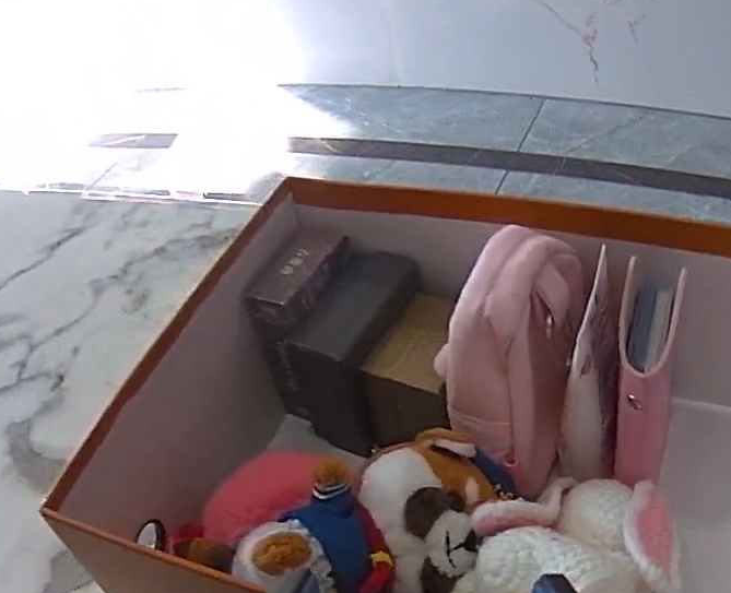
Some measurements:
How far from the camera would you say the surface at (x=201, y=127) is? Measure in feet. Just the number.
5.5
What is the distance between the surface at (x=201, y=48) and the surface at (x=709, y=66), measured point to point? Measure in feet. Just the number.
3.4
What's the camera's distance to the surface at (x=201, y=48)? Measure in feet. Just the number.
5.7
